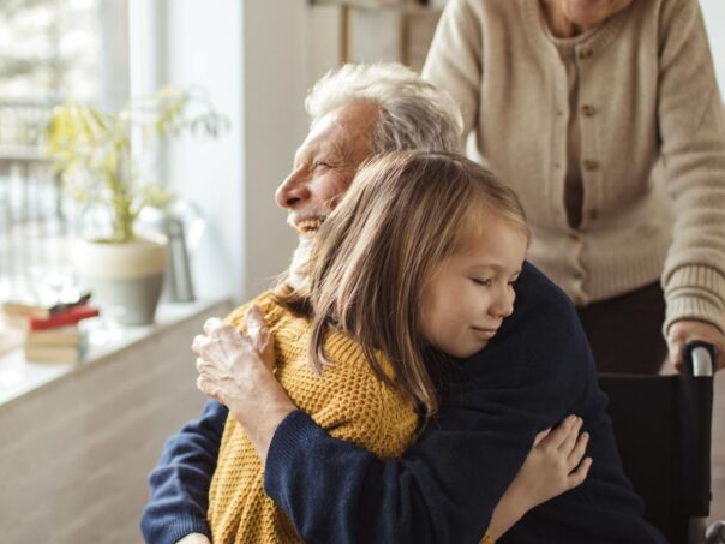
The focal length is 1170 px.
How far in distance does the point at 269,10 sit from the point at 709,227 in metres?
1.52

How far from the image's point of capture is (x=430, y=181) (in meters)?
1.24

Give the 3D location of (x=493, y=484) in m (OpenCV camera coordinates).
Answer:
(0.14, 0.22, 1.24)

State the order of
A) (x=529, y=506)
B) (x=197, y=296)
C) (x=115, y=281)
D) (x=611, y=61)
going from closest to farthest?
(x=529, y=506) < (x=611, y=61) < (x=115, y=281) < (x=197, y=296)

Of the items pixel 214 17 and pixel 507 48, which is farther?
pixel 214 17

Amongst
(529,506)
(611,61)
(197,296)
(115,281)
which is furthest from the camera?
(197,296)

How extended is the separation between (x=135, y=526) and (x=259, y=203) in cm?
89

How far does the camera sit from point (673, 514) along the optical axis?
1.67 meters

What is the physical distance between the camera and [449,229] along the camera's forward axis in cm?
123

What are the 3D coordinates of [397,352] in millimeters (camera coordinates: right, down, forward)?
(38, 87, 1269)

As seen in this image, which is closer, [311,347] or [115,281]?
[311,347]

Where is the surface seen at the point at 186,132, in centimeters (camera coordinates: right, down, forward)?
(-45, -36, 298)

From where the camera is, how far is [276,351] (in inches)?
56.1

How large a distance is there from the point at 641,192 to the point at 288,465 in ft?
3.52

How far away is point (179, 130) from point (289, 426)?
5.00ft

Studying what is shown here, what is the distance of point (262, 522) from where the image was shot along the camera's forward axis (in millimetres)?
1368

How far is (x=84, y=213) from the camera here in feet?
8.76

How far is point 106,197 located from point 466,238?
1569mm

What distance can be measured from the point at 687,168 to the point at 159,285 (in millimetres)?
1229

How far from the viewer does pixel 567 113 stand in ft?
6.55

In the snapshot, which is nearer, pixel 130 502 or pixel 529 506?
pixel 529 506

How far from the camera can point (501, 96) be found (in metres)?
2.03

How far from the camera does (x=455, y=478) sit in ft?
4.01
